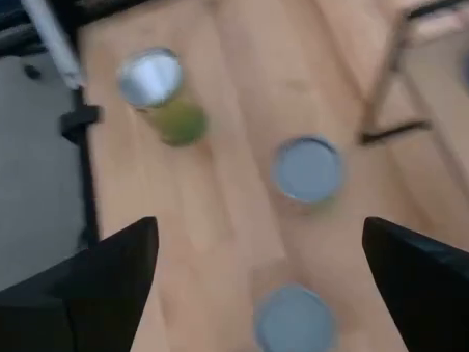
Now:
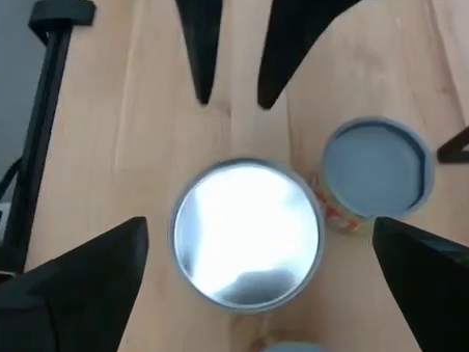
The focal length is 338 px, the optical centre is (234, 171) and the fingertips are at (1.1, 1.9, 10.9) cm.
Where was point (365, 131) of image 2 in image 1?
[297, 148]
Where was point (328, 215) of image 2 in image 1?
[288, 206]
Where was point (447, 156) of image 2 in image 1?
[367, 136]
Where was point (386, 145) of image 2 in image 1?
[312, 153]
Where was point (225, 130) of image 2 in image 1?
[213, 172]
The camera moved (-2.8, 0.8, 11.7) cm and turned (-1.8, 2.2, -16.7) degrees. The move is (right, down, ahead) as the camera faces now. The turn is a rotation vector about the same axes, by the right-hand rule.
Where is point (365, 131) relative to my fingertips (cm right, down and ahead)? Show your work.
Match in image 1: (297, 148)
Lens distortion: small
Corrected for the turn = (297, 148) rotated by (1.8, -2.2, 16.7) degrees = (289, 155)
Parallax in x = 289 - 365 = -76 px
Pixels from centre = 289 - 234 = 55 px
Depth = (focal length × move right - pixels from centre × move ahead) / parallax = (338 × (-2.8) - 55 × 11.7) / (-76) = (-946.4 - 643.5) / (-76) = -1589.9 / (-76) = 20.9 cm
Right of the camera = (x - centre x) × depth / focal length = (365 - 234) × 20.9 / 338 = 8.1 cm
Down from the camera = (y - centre y) × depth / focal length = (131 - 171) × 20.9 / 338 = -2.5 cm
Offset = (right, down, depth) - fingertips = (8.1, -2.5, 20.9) - (1.1, 1.9, 10.9) = (7.0, -4.4, 10.0) cm
Would the fingertips close on that exact spot? no
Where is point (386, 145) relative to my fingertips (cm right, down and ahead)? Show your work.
Match in image 1: (312, 153)
Lens distortion: small
Corrected for the turn = (312, 153) rotated by (1.8, -2.2, 16.7) degrees = (302, 164)
Parallax in x = 302 - 386 = -84 px
Pixels from centre = 302 - 234 = 68 px
Depth = (focal length × move right - pixels from centre × move ahead) / parallax = (338 × (-2.8) - 68 × 11.7) / (-84) = (-946.4 - 795.6) / (-84) = -1742 / (-84) = 20.7 cm
Right of the camera = (x - centre x) × depth / focal length = (386 - 234) × 20.7 / 338 = 9.3 cm
Down from the camera = (y - centre y) × depth / focal length = (145 - 171) × 20.7 / 338 = -1.6 cm
Offset = (right, down, depth) - fingertips = (9.3, -1.6, 20.7) - (1.1, 1.9, 10.9) = (8.2, -3.5, 9.8) cm
Would the fingertips close on that exact spot? no
